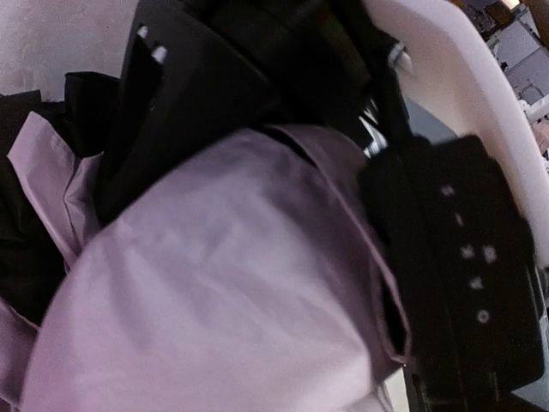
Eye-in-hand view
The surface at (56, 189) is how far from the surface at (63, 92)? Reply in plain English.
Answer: The surface at (63, 92) and the surface at (56, 189) sit about 2.3 inches from each other.
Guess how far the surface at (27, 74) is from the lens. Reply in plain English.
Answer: The surface at (27, 74) is at a depth of 4.5 inches.
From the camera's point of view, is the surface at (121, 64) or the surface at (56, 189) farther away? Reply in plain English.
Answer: Of the two, the surface at (56, 189) and the surface at (121, 64), the farther is the surface at (121, 64).
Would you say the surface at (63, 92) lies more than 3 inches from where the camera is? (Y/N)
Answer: Y
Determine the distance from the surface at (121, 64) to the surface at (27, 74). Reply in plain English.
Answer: The direct distance between the surface at (121, 64) and the surface at (27, 74) works out to 2.3 inches.
